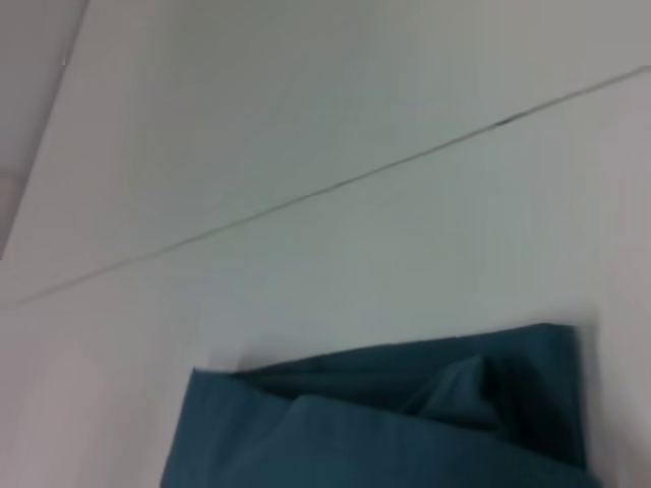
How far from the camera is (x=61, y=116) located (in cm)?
92.4

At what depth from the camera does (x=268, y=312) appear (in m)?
0.42

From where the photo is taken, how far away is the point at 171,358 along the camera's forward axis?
0.47 metres

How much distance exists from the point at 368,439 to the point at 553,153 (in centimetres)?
17.4

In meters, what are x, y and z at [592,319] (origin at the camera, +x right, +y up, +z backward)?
(0.113, -0.032, -0.270)

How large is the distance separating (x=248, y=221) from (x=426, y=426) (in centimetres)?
28.1

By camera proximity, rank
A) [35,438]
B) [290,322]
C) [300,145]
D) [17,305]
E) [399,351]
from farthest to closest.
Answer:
[17,305], [35,438], [300,145], [290,322], [399,351]

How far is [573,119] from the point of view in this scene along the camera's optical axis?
1.051 ft

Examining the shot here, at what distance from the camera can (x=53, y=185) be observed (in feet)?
2.69

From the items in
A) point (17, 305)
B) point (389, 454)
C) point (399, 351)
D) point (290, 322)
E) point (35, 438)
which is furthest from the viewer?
point (17, 305)

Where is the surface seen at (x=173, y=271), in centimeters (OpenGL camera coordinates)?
(-13.5, -2.1, -52.8)

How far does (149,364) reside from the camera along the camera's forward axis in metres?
0.49

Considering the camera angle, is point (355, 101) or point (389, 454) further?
point (355, 101)

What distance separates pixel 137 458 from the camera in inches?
17.71

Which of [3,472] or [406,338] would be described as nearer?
[406,338]

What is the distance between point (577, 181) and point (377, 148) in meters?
0.15

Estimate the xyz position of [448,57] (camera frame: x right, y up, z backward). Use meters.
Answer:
(0.076, 0.124, -0.406)

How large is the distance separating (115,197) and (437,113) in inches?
16.34

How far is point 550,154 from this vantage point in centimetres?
32.1

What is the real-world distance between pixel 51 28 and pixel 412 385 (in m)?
0.94

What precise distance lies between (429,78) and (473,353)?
19.9 centimetres

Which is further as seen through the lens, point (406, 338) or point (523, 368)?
point (406, 338)

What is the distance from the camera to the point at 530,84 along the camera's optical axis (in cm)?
34.9
